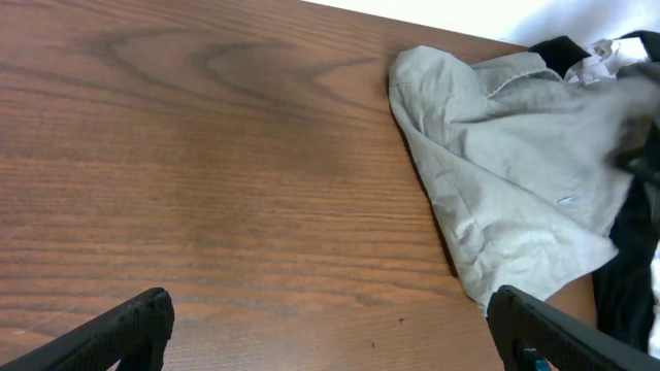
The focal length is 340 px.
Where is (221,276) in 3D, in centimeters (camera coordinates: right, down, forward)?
(-9.9, 8.1, 29.6)

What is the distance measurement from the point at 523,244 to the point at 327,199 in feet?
0.675

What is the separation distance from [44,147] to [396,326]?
1.168 feet

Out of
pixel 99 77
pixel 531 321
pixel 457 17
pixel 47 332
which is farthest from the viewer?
pixel 457 17

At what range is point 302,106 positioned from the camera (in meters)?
0.366

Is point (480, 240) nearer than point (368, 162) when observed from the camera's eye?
Yes

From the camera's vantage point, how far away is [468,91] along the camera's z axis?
394mm

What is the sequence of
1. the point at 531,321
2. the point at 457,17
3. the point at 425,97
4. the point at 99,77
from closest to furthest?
1. the point at 531,321
2. the point at 99,77
3. the point at 425,97
4. the point at 457,17

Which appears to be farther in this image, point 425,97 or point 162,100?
point 425,97

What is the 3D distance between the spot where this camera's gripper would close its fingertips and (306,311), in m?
0.234

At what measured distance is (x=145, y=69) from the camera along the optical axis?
1.049 feet

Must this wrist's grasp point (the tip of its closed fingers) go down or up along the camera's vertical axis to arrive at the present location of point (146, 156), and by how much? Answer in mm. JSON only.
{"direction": "up", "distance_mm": 61}

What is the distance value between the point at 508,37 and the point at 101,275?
0.589 meters

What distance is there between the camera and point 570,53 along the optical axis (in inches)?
19.80

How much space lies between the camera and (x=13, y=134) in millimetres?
271

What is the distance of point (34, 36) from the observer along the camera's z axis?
294 mm

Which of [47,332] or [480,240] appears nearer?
[47,332]

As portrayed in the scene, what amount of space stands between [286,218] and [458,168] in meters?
0.189

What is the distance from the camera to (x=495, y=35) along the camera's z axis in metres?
0.496

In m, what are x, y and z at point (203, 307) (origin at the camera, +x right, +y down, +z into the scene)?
(-0.111, 0.104, 0.285)

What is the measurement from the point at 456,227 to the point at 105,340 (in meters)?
0.333

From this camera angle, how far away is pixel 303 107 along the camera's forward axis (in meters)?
0.366

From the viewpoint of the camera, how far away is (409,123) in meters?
0.391

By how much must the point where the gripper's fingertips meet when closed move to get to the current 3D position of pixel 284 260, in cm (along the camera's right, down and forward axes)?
(-4.6, 3.7, 22.2)

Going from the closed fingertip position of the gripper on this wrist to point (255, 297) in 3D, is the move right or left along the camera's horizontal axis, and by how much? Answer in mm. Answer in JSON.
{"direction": "left", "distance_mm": 69}

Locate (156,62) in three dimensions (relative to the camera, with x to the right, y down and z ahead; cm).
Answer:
(-17.3, -12.1, 32.5)

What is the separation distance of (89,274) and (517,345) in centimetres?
30.2
